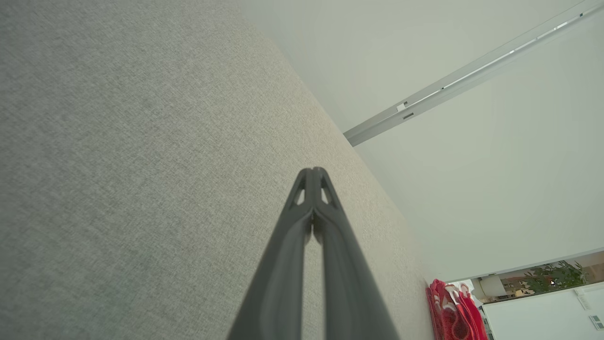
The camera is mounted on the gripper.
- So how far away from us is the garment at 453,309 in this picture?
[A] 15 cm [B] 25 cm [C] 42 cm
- C
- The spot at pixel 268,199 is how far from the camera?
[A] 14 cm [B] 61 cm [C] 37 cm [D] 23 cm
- D
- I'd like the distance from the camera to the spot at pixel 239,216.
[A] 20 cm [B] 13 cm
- A
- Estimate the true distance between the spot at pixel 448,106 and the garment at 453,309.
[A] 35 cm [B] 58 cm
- B
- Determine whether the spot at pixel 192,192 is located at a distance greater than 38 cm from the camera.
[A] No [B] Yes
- A
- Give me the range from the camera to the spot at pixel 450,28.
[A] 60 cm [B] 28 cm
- A
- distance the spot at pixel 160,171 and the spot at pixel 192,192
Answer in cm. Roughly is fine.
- 3 cm.
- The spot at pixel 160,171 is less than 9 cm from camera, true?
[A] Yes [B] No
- B
